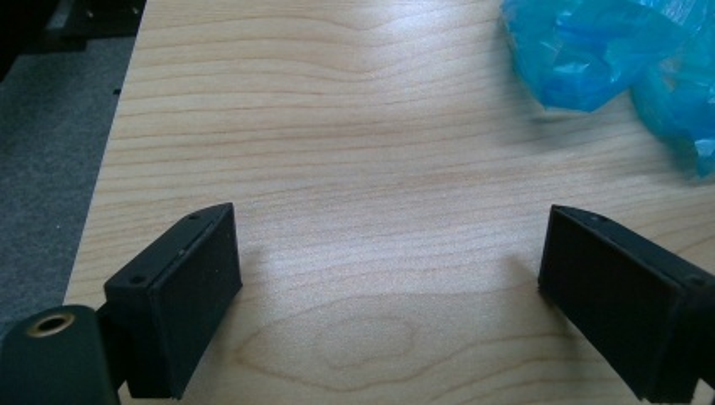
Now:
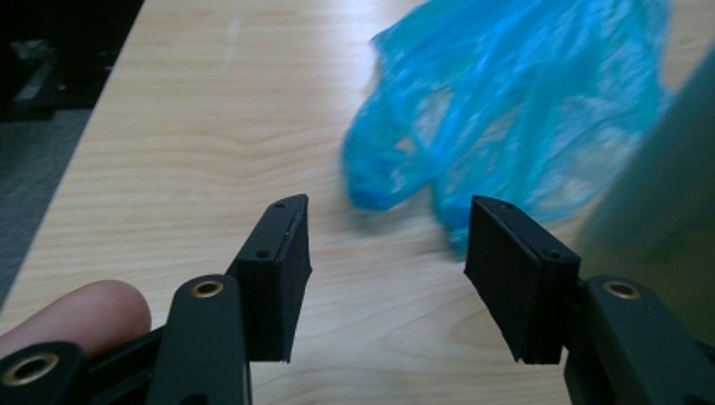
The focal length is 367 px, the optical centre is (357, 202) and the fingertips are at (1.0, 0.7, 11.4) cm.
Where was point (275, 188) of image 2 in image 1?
[408, 85]
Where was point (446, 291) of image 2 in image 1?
[684, 227]
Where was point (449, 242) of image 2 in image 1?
[687, 156]
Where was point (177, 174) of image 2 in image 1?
[273, 69]
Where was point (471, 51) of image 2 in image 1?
out of view
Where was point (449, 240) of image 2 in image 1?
[688, 153]
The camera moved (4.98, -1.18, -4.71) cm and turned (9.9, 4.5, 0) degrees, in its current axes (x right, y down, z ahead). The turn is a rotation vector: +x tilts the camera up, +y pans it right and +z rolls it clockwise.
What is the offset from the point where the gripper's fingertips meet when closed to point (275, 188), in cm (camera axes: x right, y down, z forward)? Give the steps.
In image 1: (408, 85)
Lens distortion: small
Without the rotation = (408, 85) rotated by (-9.9, -4.5, 0) degrees = (377, 152)
Parallax in x = 377 - 275 = 102 px
Pixels from centre = 377 - 357 = 20 px
Depth = (focal length * move right - pixels from centre * move ahead) / parallax = (367 * 4.98 - 20 * (-4.71)) / 102 = (1827.66 - (-94.2)) / 102 = 1921.86 / 102 = 18.8 cm
Right of the camera = (x - centre x) * depth / focal length = (275 - 357) * 18.8 / 367 = -4.2 cm
Down from the camera = (y - centre y) * depth / focal length = (188 - 202) * 18.8 / 367 = -0.7 cm
From the fingertips = (right, down, depth) - fingertips = (-4.2, -0.7, 18.8) - (1.0, 0.7, 11.4) = (-5.2, -1.4, 7.4) cm
Would closing now pinch that exact spot? no
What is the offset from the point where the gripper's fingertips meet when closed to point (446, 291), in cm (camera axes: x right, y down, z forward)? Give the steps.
In image 1: (684, 227)
Lens distortion: small
Without the rotation = (684, 227) rotated by (-9.9, -4.5, 0) degrees = (643, 288)
Parallax in x = 643 - 446 = 197 px
Pixels from centre = 643 - 357 = 286 px
Depth = (focal length * move right - pixels from centre * move ahead) / parallax = (367 * 4.98 - 286 * (-4.71)) / 197 = (1827.66 - (-1347.06)) / 197 = 3174.72 / 197 = 16.1 cm
Right of the camera = (x - centre x) * depth / focal length = (446 - 357) * 16.1 / 367 = 3.9 cm
Down from the camera = (y - centre y) * depth / focal length = (291 - 202) * 16.1 / 367 = 3.9 cm
From the fingertips = (right, down, depth) - fingertips = (3.9, 3.9, 16.1) - (1.0, 0.7, 11.4) = (2.9, 3.2, 4.7) cm
Would closing now pinch that exact spot? no
